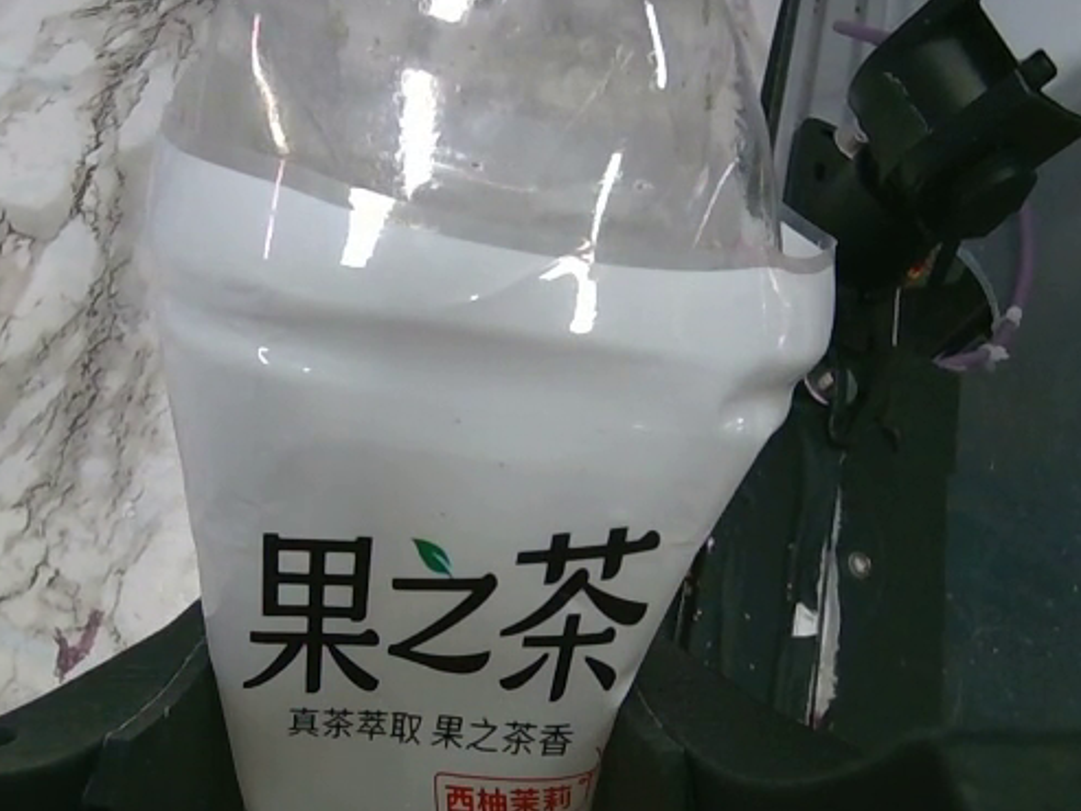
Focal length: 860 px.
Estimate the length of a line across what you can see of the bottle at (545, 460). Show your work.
Actual size ≈ 5.5 cm
Edges: (183, 460), (750, 460)
Apparent size = 750 - 183 = 567 px
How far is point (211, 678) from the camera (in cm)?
9.6
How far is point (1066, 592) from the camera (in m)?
0.43
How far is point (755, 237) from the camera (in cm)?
7.9
